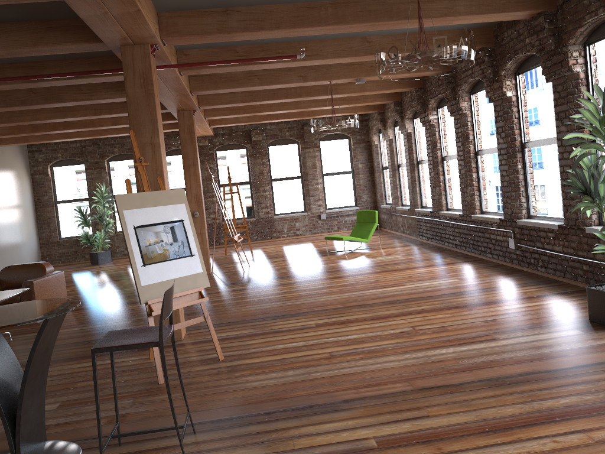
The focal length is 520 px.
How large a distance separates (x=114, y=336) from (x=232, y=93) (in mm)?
7300

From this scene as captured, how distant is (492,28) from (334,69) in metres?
2.47

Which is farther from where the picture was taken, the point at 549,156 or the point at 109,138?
the point at 109,138

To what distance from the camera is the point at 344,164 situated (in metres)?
15.1

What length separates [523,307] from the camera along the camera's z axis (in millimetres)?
5346

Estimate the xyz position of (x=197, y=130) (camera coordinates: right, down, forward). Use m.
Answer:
(-2.58, -1.78, 12.85)

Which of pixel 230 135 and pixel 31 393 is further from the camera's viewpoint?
pixel 230 135

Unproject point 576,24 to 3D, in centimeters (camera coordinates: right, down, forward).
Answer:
(289, -188, 551)

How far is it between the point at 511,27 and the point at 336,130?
3.25 meters

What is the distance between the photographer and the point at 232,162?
14801 millimetres

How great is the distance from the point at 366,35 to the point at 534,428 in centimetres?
542

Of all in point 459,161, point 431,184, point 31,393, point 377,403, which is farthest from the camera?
point 431,184

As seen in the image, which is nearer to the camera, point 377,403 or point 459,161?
point 377,403

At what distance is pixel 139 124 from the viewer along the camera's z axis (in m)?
5.36

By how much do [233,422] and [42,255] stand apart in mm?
12606

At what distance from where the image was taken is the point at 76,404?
3.99 m

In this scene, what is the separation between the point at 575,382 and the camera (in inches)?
136

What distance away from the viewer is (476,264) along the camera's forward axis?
26.2 ft

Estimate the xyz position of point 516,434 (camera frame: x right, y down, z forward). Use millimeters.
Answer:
(1172, 1269, 2865)

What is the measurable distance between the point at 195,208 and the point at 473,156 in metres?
5.03

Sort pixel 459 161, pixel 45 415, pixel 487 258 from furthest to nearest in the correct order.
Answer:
pixel 459 161 → pixel 487 258 → pixel 45 415

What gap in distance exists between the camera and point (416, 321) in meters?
5.24

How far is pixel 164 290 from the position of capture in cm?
447
